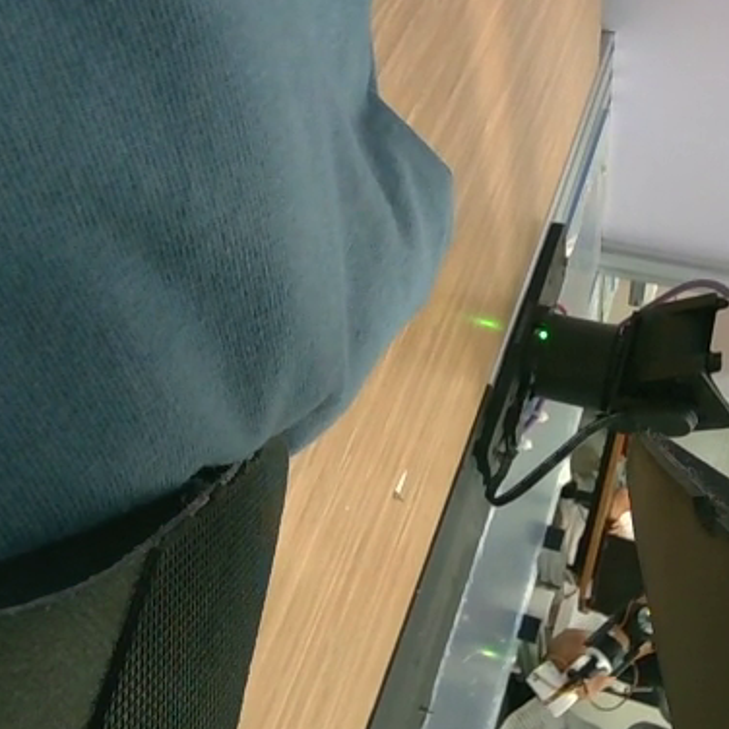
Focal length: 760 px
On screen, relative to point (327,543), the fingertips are higher.
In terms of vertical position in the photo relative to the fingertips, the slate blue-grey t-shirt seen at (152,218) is further up.
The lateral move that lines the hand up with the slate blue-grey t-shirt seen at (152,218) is 3.8 centimetres left.
